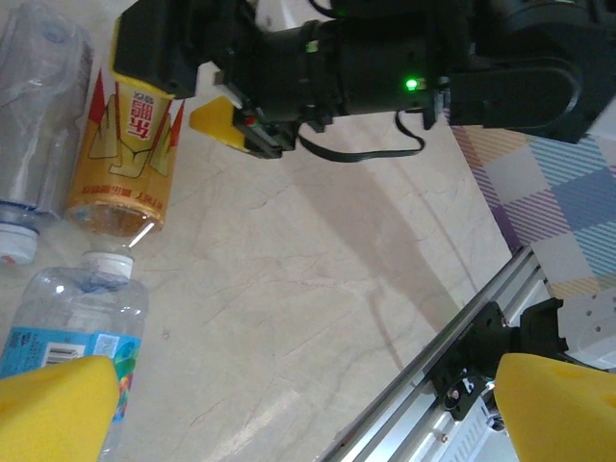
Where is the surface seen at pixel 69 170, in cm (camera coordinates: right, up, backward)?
(-16.0, 4.2, -25.7)

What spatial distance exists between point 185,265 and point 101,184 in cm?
10.4

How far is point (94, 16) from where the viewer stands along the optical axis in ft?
1.122

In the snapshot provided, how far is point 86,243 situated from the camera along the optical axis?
0.284 meters

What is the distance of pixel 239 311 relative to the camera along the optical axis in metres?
0.340

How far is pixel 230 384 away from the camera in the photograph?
316 mm

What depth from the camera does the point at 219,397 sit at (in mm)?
307

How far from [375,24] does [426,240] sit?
38.7cm

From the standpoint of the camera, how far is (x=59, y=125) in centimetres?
25.8

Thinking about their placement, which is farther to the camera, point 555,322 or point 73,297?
point 555,322

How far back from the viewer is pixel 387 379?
1.369ft

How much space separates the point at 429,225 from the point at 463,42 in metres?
0.399

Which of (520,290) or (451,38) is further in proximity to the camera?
(520,290)

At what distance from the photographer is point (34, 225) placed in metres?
0.240

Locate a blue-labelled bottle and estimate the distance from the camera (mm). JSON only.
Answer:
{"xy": [66, 332], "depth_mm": 200}

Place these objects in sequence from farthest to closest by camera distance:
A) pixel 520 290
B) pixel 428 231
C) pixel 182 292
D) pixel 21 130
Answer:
pixel 520 290 > pixel 428 231 > pixel 182 292 > pixel 21 130

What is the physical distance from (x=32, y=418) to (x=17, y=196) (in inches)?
8.56

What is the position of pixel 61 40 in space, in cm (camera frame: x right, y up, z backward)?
(-17.6, 13.9, -27.2)
